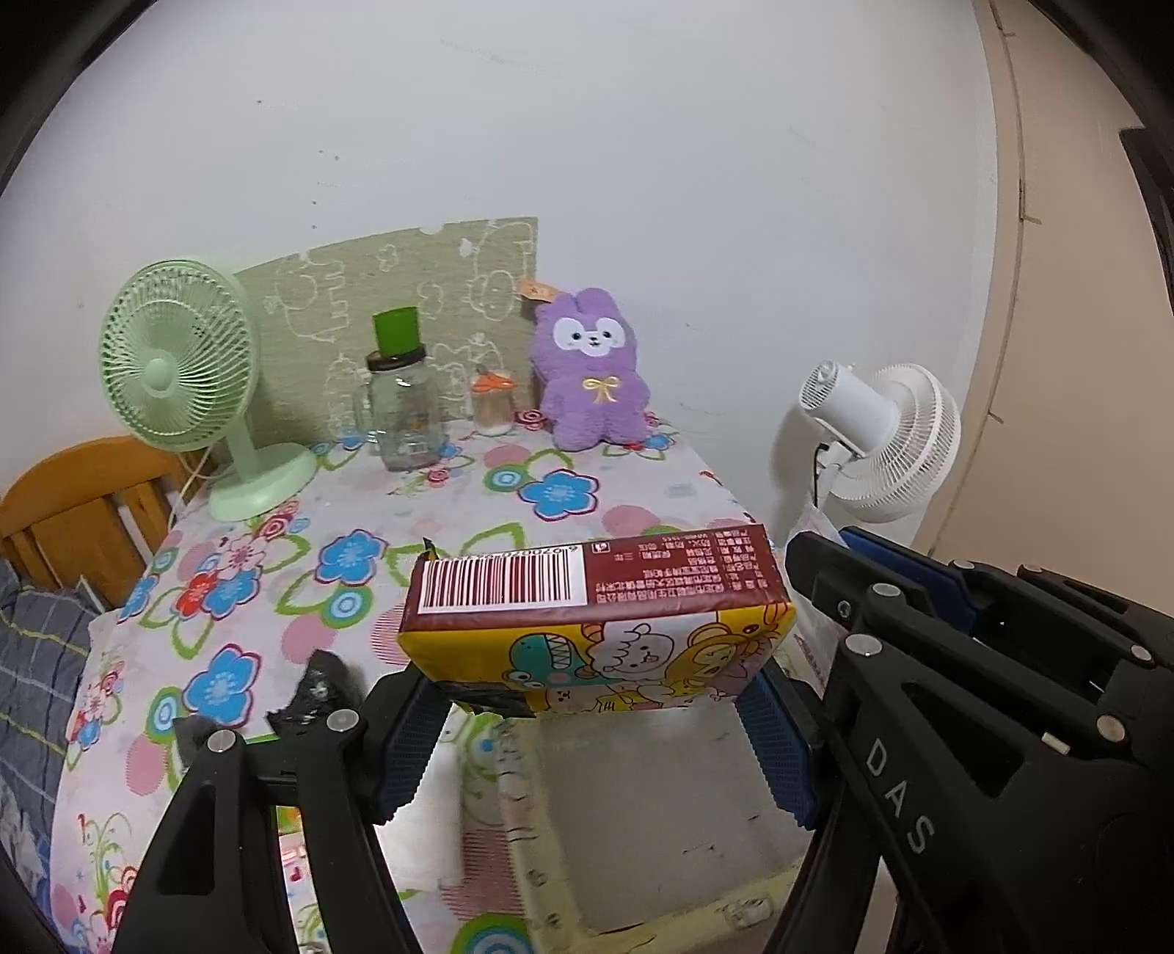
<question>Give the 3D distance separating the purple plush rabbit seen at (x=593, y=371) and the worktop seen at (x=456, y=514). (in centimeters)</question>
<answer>23.2 cm or so.</answer>
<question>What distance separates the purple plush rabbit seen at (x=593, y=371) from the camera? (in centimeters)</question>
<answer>Estimated at 51.8 cm.</answer>
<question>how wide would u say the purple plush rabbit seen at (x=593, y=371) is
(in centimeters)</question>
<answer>12.3 cm wide.</answer>
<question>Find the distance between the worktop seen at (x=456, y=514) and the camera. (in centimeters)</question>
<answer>Somewhere near 43.6 cm.</answer>
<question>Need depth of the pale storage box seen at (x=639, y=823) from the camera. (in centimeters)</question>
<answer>About 19.7 cm.</answer>
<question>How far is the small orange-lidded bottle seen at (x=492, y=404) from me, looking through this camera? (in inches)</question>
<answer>21.7 in or so.</answer>
